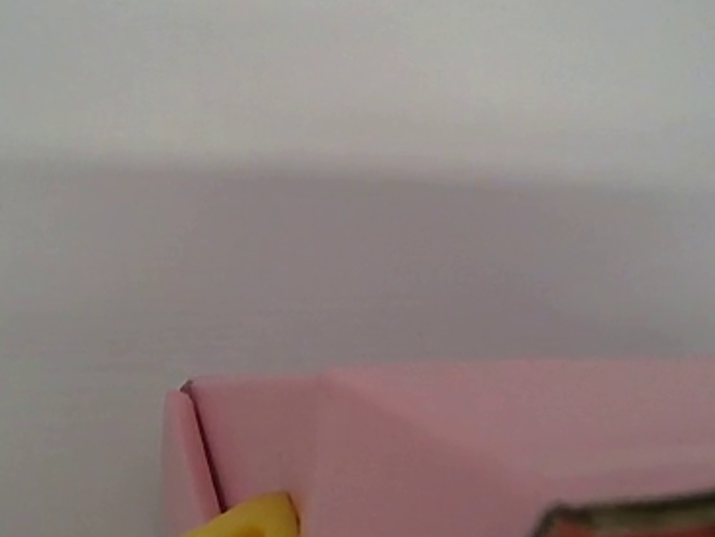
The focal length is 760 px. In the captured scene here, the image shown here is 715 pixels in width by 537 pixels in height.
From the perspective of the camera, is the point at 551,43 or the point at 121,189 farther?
the point at 551,43

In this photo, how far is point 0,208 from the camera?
186 millimetres

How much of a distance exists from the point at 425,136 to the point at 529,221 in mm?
43

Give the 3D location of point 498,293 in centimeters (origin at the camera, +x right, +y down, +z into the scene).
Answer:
(4.2, 0.7, 23.0)

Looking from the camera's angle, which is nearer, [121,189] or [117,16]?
[121,189]

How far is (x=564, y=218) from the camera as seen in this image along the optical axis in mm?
254

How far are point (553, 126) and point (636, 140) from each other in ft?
0.117

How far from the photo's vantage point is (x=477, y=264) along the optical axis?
0.761 feet

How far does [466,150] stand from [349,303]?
0.074 meters

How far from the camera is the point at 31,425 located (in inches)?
6.58

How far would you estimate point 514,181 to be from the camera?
253 mm

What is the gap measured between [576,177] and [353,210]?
3.41 inches

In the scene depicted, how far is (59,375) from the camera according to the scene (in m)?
0.174

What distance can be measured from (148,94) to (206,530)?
163 millimetres

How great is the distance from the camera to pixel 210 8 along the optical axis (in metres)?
0.239

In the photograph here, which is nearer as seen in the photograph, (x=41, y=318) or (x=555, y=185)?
(x=41, y=318)

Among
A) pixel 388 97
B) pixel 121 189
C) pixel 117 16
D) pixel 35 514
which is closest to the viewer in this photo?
pixel 35 514

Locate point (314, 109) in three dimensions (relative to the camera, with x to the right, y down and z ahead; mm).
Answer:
(-13, -49, 236)

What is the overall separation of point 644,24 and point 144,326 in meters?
0.244

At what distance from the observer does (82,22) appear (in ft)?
0.721

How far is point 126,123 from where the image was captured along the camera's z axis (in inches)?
8.27

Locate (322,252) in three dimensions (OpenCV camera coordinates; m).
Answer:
(-0.010, -0.004, 0.214)

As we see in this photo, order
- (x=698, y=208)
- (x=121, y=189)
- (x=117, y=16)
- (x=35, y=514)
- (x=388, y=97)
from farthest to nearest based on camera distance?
1. (x=698, y=208)
2. (x=388, y=97)
3. (x=117, y=16)
4. (x=121, y=189)
5. (x=35, y=514)
